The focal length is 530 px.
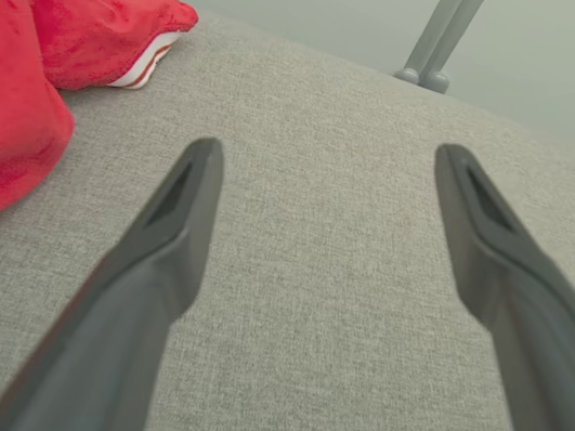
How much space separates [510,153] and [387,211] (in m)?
0.17

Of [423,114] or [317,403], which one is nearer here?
[317,403]

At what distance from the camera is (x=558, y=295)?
7.1 centimetres

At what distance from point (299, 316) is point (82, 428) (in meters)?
0.18

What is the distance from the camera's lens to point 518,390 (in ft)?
0.23

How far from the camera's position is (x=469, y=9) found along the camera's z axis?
69.4 cm

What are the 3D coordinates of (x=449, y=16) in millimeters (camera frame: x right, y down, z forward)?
(226, -275, 697)

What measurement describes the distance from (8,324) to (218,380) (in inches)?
3.07

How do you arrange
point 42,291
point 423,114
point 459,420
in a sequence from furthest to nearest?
point 423,114 → point 459,420 → point 42,291

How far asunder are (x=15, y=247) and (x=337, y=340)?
5.38 inches

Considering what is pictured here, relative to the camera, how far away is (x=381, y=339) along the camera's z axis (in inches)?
9.67

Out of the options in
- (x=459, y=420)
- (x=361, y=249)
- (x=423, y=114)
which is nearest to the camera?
(x=459, y=420)

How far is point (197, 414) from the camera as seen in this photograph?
0.662 ft

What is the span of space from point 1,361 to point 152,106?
0.15 meters

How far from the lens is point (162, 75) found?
0.32 m

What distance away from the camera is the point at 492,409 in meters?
0.24

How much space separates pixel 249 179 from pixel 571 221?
23.6cm

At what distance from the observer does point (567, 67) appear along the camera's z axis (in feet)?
2.49

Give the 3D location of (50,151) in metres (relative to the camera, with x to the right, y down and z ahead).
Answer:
(-0.099, -0.027, 0.224)

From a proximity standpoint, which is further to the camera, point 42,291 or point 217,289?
point 217,289

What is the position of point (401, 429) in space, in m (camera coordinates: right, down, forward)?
(0.046, 0.085, 0.224)

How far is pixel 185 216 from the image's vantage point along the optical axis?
0.08 meters

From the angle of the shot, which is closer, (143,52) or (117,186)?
(117,186)
